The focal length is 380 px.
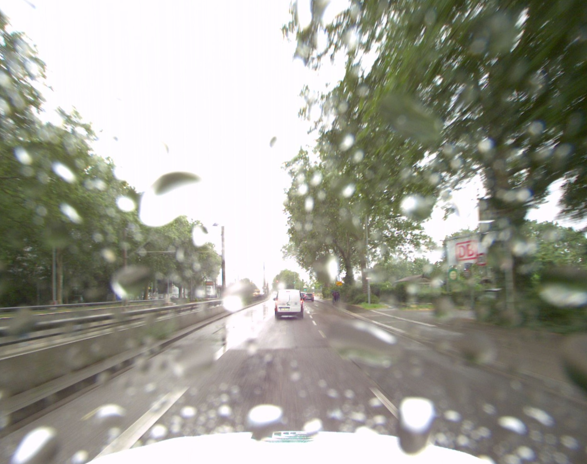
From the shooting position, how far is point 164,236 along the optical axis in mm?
58124

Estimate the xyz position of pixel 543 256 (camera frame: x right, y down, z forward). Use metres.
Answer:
(26.45, 2.74, 41.47)

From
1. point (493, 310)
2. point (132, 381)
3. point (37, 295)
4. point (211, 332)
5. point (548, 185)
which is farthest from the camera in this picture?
point (37, 295)

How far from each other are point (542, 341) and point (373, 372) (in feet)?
20.8

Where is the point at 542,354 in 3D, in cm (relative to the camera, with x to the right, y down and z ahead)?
(551, 271, 834)

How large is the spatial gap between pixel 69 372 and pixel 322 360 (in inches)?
197

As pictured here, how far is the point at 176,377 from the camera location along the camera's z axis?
6.41m

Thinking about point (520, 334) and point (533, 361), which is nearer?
point (533, 361)

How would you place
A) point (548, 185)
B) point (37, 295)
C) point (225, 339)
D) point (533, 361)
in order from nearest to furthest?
point (533, 361)
point (548, 185)
point (225, 339)
point (37, 295)

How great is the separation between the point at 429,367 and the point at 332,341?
3982mm

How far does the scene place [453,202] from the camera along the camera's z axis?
89.9ft

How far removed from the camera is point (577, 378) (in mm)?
6102

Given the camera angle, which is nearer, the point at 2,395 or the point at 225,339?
the point at 2,395

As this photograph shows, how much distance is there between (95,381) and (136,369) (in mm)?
999

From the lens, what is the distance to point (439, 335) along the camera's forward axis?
1268cm

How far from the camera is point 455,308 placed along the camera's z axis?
27851mm

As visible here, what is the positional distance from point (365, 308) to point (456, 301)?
7398mm

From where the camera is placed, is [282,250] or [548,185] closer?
[548,185]

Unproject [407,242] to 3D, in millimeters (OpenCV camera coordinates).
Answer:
(12756, 1304, 43683)

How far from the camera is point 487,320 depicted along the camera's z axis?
627 inches

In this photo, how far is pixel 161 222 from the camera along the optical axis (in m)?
59.9

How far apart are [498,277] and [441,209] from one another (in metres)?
12.6

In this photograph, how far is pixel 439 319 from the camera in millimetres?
18425
